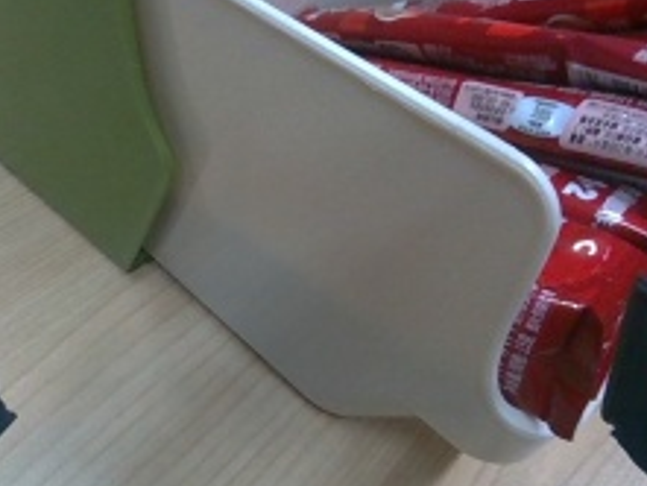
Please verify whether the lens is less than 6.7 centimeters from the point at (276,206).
no

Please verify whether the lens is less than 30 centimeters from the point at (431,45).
yes

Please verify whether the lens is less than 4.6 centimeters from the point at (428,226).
no

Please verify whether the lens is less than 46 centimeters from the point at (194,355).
yes

